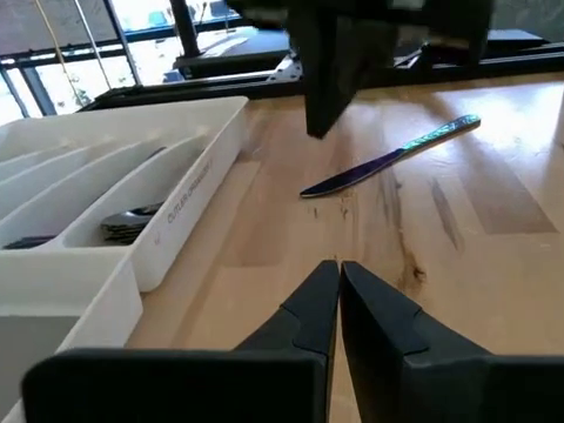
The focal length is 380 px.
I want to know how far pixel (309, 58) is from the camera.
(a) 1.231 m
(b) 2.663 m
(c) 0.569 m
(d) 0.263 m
(d)
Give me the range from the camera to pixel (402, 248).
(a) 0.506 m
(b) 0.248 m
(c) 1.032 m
(b)
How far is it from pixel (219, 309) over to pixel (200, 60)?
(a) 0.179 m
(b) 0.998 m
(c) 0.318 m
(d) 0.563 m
(b)
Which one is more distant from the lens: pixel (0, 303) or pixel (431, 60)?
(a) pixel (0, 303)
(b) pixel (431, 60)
(b)
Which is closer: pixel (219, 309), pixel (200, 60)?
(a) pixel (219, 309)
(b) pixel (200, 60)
(a)
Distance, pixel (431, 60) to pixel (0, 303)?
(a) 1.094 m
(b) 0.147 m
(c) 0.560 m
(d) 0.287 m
(c)
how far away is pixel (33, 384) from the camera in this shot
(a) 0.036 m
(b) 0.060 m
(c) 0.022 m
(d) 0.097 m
(a)
